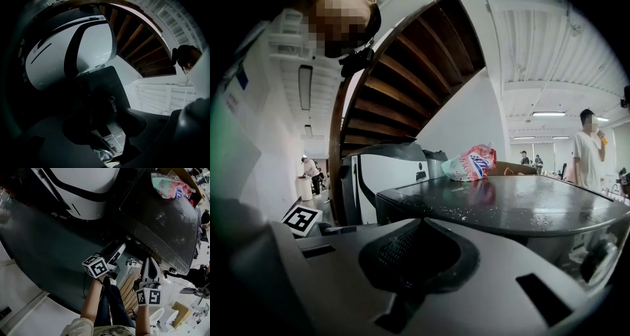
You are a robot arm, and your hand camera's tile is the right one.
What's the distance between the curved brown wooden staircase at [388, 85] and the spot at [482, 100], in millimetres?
Approximately 1426 millimetres.
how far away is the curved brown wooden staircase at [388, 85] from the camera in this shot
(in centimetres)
Approximately 100.5 centimetres.
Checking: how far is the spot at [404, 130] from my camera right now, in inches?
Approximately 74.1 inches.
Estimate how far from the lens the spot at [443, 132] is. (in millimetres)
Approximately 1712 millimetres.
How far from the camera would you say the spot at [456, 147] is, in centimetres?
Approximately 162.1 centimetres.
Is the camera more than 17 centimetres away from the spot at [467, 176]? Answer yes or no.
Yes.
